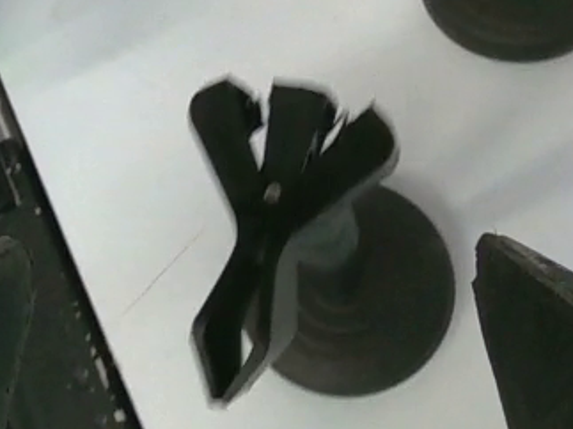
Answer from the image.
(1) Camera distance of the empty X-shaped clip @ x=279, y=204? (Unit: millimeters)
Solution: Around 180 mm.
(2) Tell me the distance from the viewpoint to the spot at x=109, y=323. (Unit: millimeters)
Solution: Around 406 mm.
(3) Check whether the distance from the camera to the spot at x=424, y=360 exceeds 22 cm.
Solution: Yes.
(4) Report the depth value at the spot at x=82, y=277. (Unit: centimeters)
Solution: Around 41.7 cm.
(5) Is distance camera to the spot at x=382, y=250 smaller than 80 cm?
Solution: Yes.
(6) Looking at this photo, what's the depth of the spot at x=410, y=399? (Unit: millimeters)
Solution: Around 377 mm.
